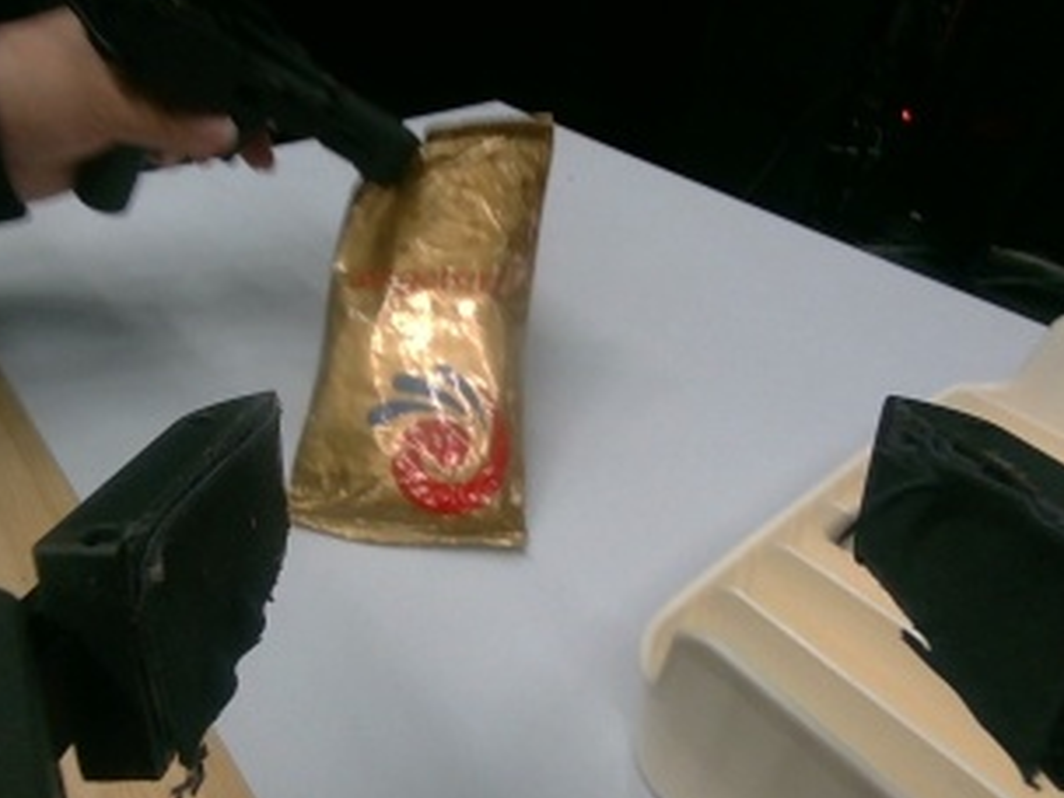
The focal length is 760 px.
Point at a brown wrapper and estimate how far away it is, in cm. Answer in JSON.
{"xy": [407, 474], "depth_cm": 29.7}
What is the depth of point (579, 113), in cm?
171.7
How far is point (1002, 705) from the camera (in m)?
0.074
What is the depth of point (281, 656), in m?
0.252
